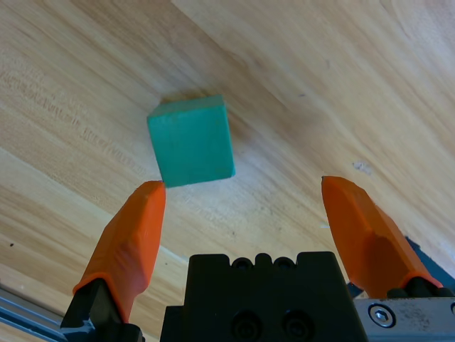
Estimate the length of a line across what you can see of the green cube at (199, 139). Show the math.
Physical size ≈ 4.0 cm
Endpoints: (154, 147), (229, 135)
Size in pixels = √((229 − 154)² + (147 − 135)²) = 76 px
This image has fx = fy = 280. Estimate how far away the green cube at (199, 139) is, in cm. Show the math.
Depth = focal length × physical size / size in pixels = 280 × 4.0 / 76 = 14.7 cm
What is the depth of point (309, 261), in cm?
7.8
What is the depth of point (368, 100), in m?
0.182
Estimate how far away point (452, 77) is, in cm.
17.9
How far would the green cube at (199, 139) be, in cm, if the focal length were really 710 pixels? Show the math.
Depth = focal length × physical size / size in pixels = 710 × 4.0 / 76 = 37.4 cm
